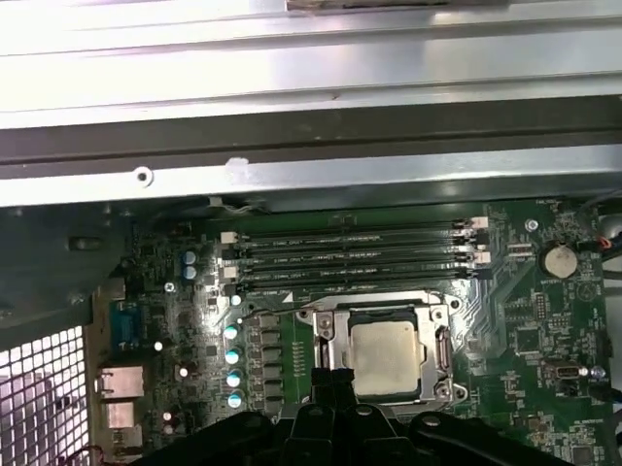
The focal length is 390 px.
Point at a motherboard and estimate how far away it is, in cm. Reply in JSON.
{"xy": [461, 310], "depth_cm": 23.9}
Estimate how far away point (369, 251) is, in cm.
23.9
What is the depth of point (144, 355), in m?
0.22
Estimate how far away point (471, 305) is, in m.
0.24
